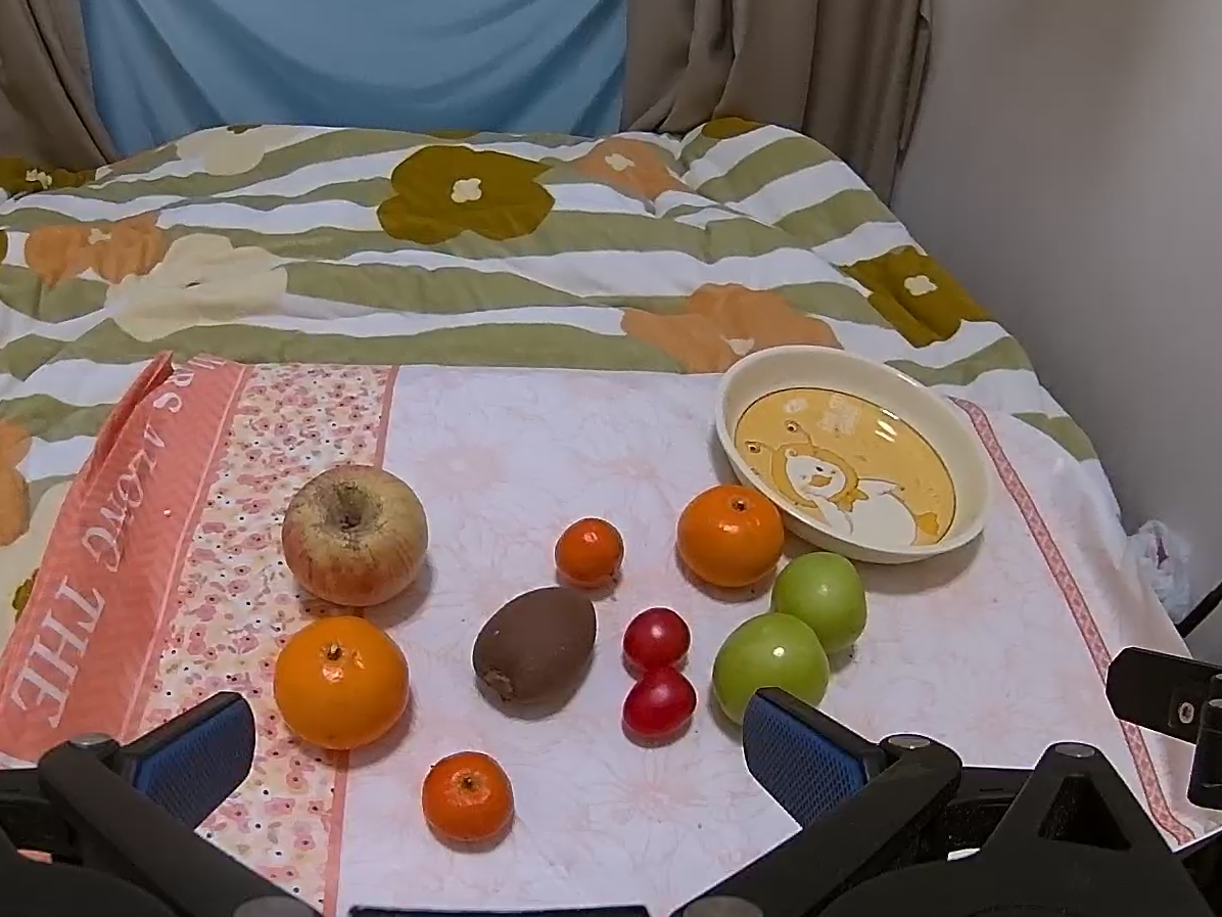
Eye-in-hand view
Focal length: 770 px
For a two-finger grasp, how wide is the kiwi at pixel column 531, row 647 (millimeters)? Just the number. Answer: 63
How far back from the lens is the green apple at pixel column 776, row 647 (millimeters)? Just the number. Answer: 331
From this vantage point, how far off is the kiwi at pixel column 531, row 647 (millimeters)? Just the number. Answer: 345
